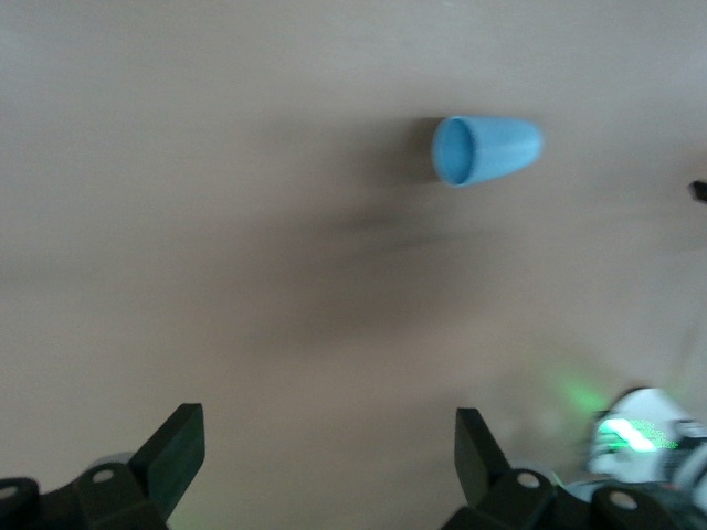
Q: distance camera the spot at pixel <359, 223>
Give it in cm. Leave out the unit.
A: 51.6
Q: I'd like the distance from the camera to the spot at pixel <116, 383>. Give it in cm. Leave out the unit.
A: 48.3
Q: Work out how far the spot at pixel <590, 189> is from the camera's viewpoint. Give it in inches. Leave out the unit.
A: 24.6
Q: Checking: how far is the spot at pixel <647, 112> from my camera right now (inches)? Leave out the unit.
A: 24.0
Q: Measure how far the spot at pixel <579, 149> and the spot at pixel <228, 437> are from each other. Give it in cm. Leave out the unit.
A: 61.7
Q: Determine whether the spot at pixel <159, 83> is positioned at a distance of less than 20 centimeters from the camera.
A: no
